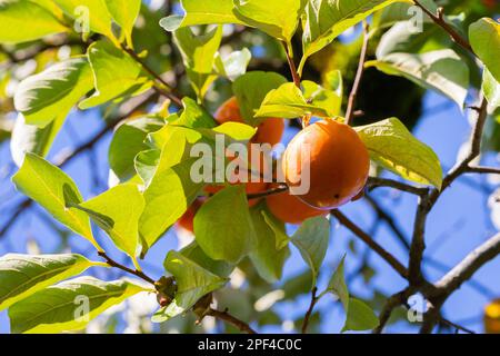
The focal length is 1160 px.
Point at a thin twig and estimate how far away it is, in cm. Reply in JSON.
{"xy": [358, 76], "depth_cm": 97.5}
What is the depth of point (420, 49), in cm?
103.8
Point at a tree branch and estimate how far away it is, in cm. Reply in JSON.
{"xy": [371, 243], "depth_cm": 106.7}
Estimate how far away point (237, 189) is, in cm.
88.9
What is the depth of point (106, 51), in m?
0.976
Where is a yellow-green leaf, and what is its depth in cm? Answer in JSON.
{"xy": [68, 305], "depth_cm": 87.3}
